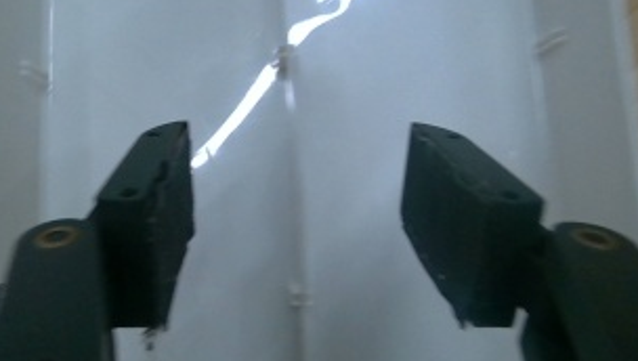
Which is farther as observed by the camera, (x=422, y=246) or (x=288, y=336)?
(x=288, y=336)

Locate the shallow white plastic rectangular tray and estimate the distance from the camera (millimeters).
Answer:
(412, 38), 152 millimeters

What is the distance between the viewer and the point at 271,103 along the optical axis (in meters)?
0.148

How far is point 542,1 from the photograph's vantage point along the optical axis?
155 millimetres

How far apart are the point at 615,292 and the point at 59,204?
0.476 feet

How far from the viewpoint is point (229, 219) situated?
145mm

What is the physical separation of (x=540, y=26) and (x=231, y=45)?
0.333ft

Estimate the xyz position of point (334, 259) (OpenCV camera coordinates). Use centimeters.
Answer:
(0.4, 2.5, 14.7)

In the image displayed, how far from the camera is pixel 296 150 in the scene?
0.147m

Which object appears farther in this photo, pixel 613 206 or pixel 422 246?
pixel 613 206

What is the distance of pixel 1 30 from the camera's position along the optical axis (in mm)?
131

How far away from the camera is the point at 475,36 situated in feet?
0.503

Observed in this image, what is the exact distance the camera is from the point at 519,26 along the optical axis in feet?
0.507

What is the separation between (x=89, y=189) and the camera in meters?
0.142

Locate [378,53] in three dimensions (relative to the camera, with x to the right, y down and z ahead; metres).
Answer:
(0.019, -0.042, 0.151)

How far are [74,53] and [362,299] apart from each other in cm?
12.4

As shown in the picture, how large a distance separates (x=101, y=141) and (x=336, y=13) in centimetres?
8.8
